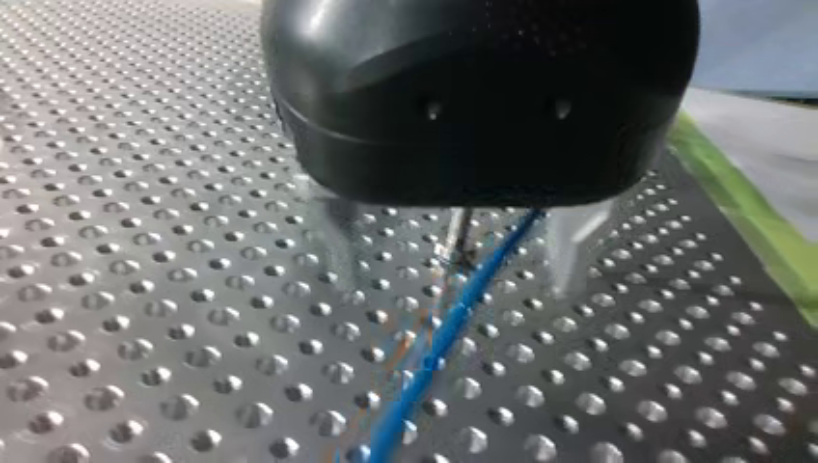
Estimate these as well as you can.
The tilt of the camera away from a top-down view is 61 deg.
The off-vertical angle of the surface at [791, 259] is 90 deg.
